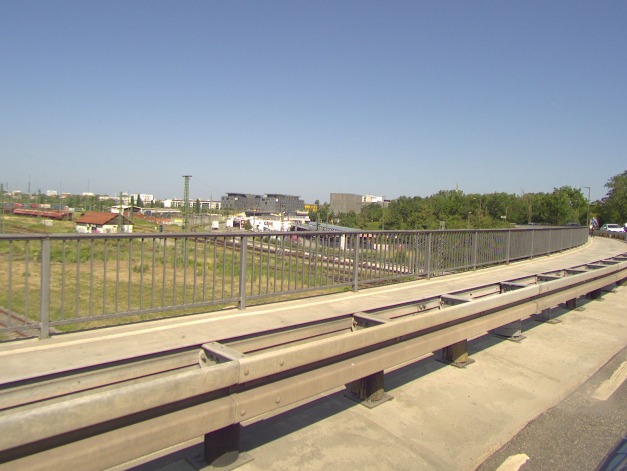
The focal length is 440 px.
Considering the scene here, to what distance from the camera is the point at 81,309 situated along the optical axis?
123 feet

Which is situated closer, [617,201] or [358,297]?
[358,297]

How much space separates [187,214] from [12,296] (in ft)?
99.1

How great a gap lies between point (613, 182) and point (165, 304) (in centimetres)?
7696

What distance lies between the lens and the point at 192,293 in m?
47.4

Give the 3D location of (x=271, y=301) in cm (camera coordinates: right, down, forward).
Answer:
(-436, 655, 4510)

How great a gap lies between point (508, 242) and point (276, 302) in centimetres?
3396

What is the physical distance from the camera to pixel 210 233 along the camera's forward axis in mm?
5282

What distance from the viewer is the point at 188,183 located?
69195mm

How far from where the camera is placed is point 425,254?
9.02m

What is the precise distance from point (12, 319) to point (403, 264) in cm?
3819

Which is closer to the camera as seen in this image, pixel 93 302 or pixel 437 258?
pixel 437 258

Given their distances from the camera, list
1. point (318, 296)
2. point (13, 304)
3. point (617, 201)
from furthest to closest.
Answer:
point (617, 201), point (318, 296), point (13, 304)

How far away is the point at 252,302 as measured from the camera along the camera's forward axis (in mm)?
43969

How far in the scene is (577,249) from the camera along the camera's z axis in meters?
19.7

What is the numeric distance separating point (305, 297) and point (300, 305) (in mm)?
4375

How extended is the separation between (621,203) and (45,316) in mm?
84899

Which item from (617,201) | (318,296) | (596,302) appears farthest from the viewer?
(617,201)

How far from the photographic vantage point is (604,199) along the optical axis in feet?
264

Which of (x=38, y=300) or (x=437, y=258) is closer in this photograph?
(x=437, y=258)

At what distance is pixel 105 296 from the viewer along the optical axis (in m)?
43.9

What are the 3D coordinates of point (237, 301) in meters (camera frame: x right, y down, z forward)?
(-7.85, 6.50, 44.48)

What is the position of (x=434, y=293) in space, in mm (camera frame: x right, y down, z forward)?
(2046, 939, 7641)
